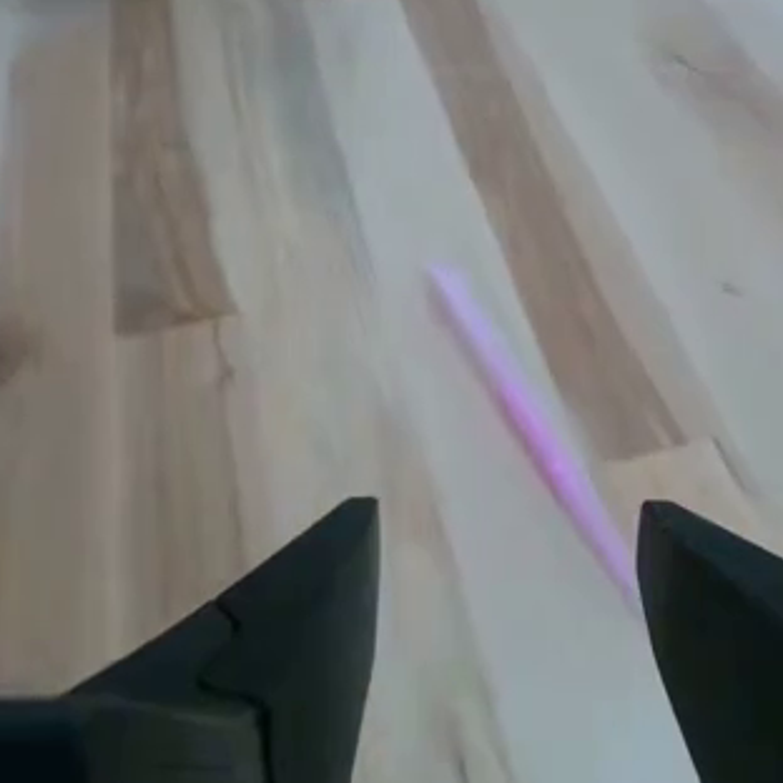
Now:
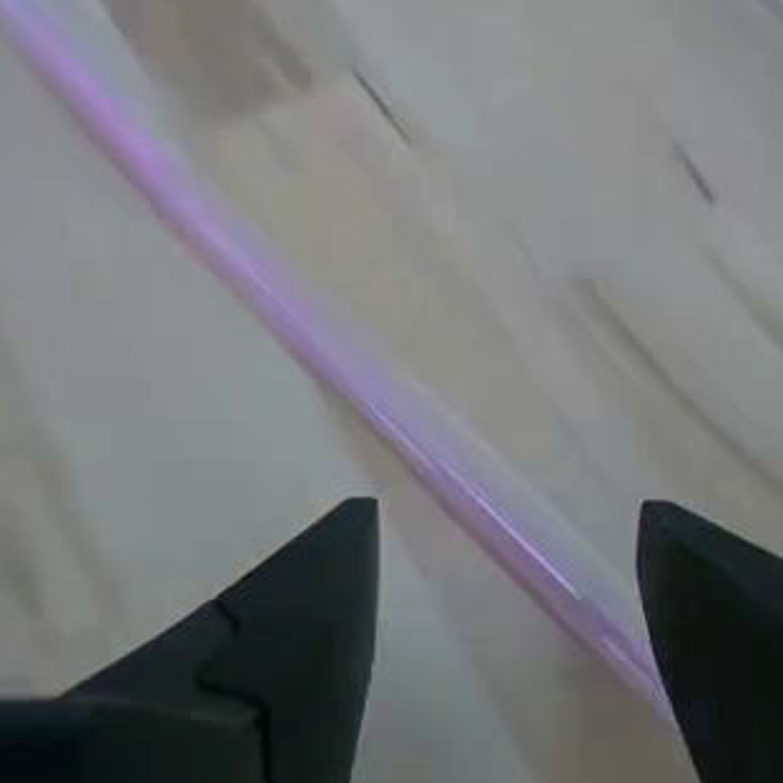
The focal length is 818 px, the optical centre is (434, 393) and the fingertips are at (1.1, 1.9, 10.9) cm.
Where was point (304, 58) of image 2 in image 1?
[683, 429]
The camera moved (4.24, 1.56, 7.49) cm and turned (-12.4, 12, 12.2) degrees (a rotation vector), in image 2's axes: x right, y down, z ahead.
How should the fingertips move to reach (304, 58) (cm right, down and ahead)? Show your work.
Match in image 1: (683, 429)
Lens distortion: small
Corrected for the turn = (683, 429) rotated by (12.4, -12, -12.2) degrees = (491, 219)
Disparity in x = 491 − 304 = 187 px
Pixels from centre = 491 − 434 = 57 px
Depth = (focal length × move right − pixels from centre × move ahead) / disparity = (818 × 4.24 − 57 × 7.49) / 187 = (3468.32 − 426.93) / 187 = 3041.39 / 187 = 16.3 cm
Right of the camera = (x − centre x) × depth / focal length = (304 − 434) × 16.3 / 818 = -2.6 cm
Down from the camera = (y − centre y) × depth / focal length = (58 − 393) × 16.3 / 818 = -6.7 cm
Offset = (right, down, depth) − fingertips = (-2.6, -6.7, 16.3) − (1.1, 1.9, 10.9) = (-3.7, -8.6, 5.4) cm
Between the fingers? no
